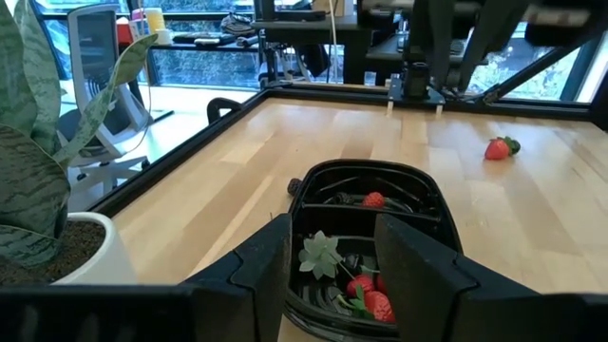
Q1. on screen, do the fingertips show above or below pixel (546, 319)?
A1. Above.

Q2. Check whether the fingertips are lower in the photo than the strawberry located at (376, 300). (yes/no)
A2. No.

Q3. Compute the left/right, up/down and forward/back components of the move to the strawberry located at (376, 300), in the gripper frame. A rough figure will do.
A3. Right: 0.04 m, down: 0.11 m, forward: 0.09 m.

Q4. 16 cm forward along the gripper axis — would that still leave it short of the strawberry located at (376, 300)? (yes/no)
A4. No.

